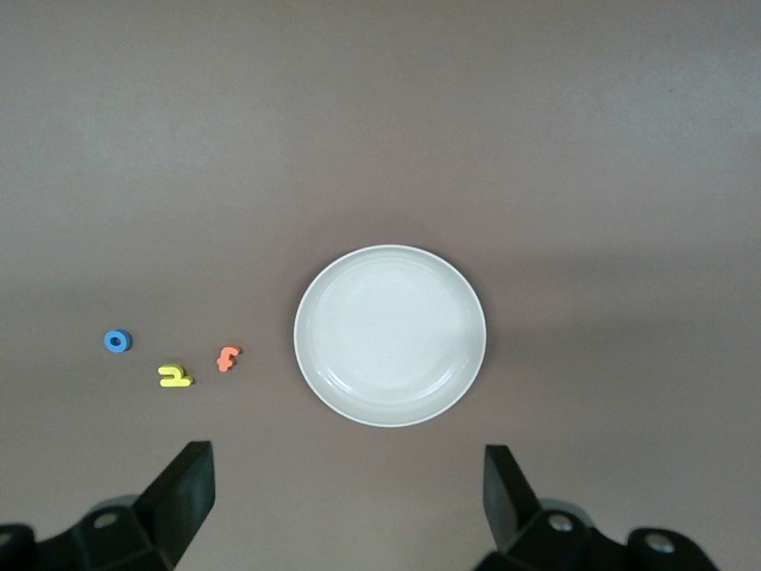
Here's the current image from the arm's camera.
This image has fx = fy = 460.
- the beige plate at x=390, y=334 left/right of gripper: right
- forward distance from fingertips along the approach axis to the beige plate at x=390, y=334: 33 cm
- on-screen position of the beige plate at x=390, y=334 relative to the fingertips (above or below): above
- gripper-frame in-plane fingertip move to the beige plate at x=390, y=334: right by 2 cm; down by 3 cm
